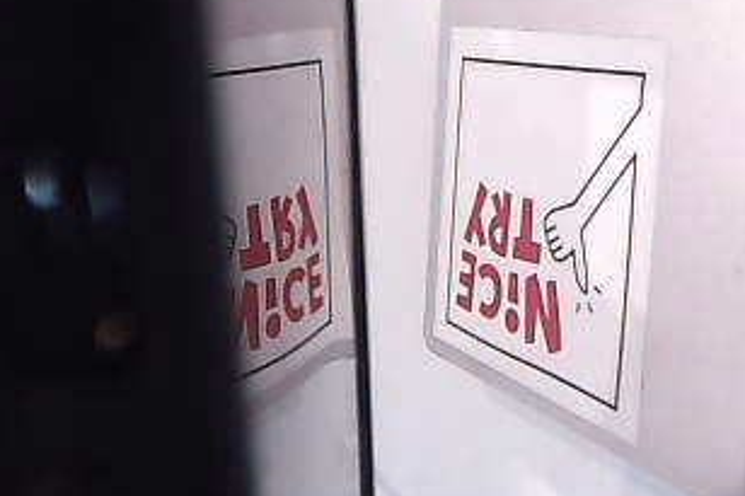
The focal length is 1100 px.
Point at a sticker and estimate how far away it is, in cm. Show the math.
Position in the image: (550, 156)
Opposite edges: (532, 390), (558, 36)
Size in the image = sqrt((558 - 532)**2 + (390 - 36)**2) = 355 px
Real size ~ 9.0 cm
Distance = focal length * real size / size in the image = 1100 * 9.0 / 355 = 27.9 cm
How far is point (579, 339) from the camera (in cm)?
26.3
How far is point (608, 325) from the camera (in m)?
0.253
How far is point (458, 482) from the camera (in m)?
0.349
